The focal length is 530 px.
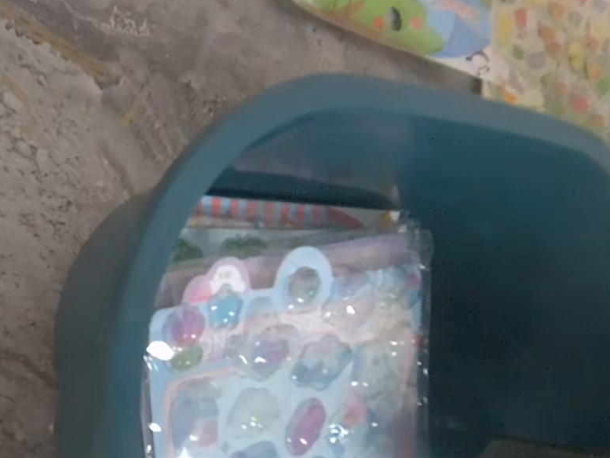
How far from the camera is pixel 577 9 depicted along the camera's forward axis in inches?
11.51

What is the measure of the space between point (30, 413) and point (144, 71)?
0.09 meters

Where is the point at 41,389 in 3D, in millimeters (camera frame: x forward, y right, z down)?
(122, -67, 38)

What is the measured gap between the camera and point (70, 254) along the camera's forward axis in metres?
0.13

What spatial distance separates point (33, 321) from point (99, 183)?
0.04m

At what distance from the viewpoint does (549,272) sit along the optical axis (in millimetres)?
174

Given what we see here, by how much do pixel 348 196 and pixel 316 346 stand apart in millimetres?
40

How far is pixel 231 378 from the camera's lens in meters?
0.13

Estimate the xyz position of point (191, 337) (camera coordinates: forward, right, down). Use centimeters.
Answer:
(12.2, -2.6, 2.3)

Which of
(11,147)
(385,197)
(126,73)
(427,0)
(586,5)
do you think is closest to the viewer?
(11,147)

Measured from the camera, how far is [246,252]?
13.4 centimetres

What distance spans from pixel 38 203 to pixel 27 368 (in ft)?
0.13

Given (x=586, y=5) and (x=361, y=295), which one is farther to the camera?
(x=586, y=5)

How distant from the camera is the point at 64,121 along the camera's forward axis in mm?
131

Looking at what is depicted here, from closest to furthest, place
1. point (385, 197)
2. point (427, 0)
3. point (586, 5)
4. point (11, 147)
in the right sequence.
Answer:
1. point (11, 147)
2. point (385, 197)
3. point (427, 0)
4. point (586, 5)

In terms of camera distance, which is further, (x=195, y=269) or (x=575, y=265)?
(x=575, y=265)

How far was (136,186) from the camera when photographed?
0.14 meters

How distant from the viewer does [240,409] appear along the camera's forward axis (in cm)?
13.0

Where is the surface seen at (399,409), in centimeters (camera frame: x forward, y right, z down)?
(16.6, 2.6, 4.9)

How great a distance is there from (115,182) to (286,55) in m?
0.07

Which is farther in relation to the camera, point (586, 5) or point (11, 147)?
point (586, 5)

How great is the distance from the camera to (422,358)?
0.17m

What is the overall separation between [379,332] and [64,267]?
3.52 inches
